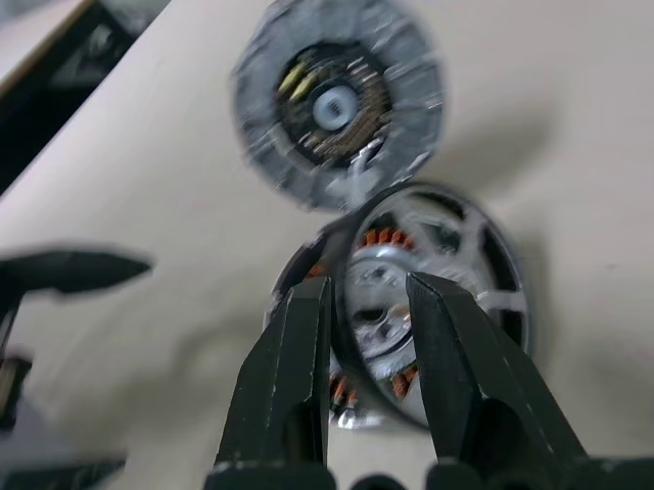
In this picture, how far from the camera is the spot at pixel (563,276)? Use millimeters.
Around 157 mm.
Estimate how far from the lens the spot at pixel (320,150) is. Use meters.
Around 0.168 m.
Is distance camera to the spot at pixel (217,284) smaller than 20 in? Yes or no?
Yes.
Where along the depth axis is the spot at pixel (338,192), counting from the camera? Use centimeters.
Around 17.1 cm.
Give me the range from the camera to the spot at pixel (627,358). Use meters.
Around 0.137 m.
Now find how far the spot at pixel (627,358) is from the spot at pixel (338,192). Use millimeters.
Around 121 mm.
